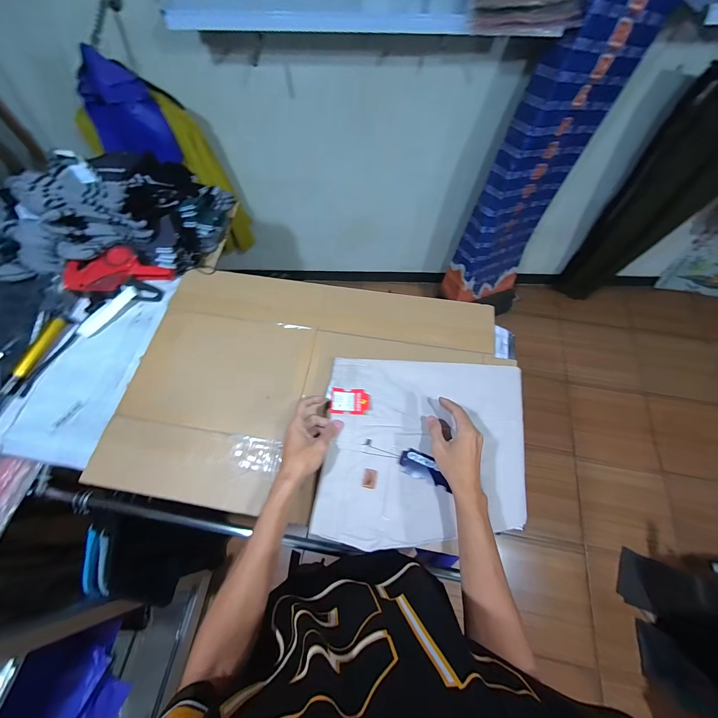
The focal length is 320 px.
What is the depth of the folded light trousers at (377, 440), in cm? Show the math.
Opposite edges: (310, 514), (527, 514)
Physical span ≈ 39.8 cm
Span in pixels = 527 - 310 = 217 px
Depth = focal length · physical span / span in pixels = 320 · 39.8 / 217 = 58.7 cm
